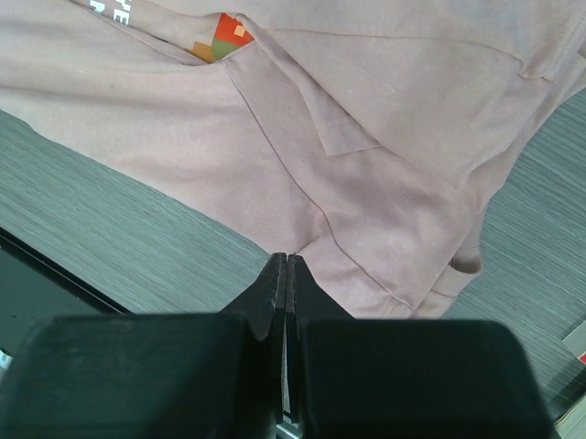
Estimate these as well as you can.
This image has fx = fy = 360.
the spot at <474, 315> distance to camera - 272 mm
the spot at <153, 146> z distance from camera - 277 mm
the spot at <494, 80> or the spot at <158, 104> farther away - the spot at <158, 104>
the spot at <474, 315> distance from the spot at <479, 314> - 4 mm
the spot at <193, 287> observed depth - 313 mm
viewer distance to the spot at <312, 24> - 219 mm
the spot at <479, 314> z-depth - 271 mm
